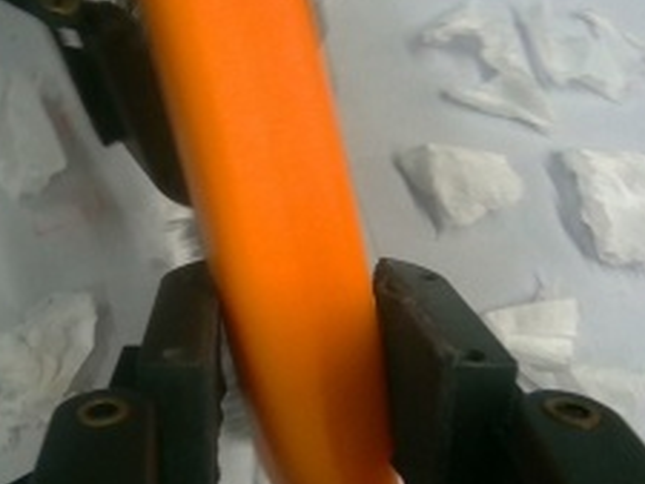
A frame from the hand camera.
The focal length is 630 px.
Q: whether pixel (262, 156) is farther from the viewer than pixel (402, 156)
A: No
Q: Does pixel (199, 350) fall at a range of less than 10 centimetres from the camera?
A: Yes
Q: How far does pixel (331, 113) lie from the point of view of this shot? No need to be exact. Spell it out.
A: Nine centimetres
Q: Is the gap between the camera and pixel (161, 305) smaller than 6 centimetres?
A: No
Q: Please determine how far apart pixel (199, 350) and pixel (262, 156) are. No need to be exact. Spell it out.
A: Three centimetres
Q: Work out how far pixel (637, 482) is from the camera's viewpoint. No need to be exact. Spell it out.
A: Six centimetres
